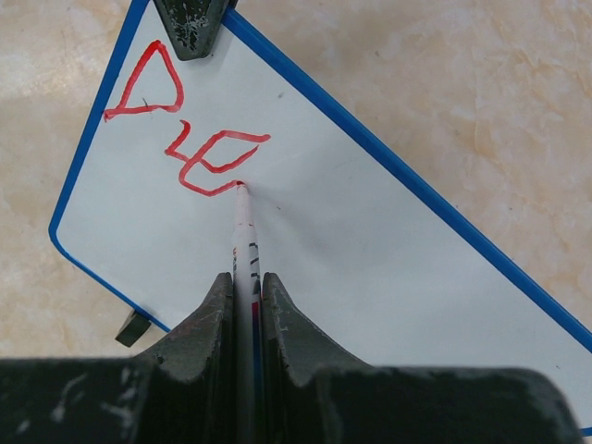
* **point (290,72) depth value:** 15 centimetres
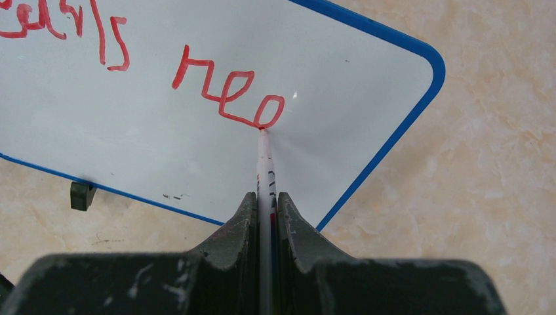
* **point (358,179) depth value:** 21 centimetres
